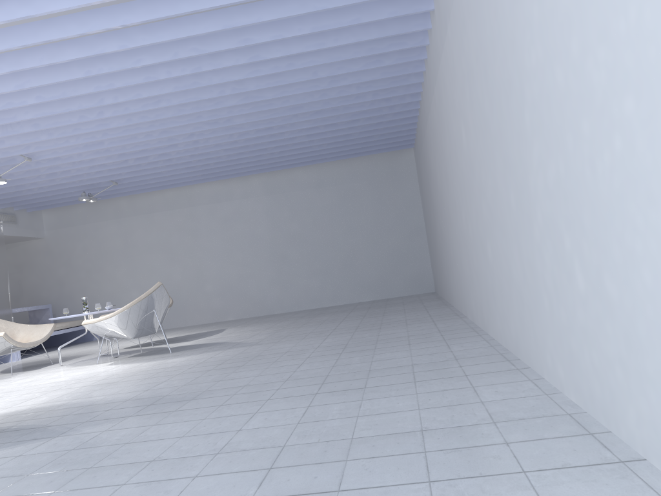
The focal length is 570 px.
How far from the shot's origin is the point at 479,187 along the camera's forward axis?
351cm

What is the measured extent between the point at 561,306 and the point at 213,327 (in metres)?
7.43

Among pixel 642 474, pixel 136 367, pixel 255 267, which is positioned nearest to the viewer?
pixel 642 474

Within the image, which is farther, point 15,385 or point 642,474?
point 15,385

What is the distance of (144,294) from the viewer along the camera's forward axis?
588 centimetres

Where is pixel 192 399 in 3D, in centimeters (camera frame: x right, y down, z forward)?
(-78, 85, 323)

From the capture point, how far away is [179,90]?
528 cm

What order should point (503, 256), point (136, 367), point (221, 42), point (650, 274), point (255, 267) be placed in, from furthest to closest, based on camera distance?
1. point (255, 267)
2. point (136, 367)
3. point (221, 42)
4. point (503, 256)
5. point (650, 274)

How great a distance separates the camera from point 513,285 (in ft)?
9.50

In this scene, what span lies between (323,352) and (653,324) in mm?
3221

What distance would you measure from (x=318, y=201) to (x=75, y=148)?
14.3ft

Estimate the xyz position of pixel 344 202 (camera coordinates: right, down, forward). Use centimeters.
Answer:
(25, -80, 1011)

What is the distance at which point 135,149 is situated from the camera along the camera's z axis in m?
7.17

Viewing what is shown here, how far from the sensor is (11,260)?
10.8 meters

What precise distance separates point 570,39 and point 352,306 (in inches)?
307

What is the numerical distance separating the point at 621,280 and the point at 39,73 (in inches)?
187

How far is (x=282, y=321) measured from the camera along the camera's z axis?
807cm

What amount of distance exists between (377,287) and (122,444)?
7749mm

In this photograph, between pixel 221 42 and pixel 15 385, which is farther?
pixel 15 385

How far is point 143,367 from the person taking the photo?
5.06 m

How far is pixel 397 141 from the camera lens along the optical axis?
29.1 ft

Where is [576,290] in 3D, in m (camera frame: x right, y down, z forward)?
(0.80, 0.14, 1.87)

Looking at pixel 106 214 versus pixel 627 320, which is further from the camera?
pixel 106 214
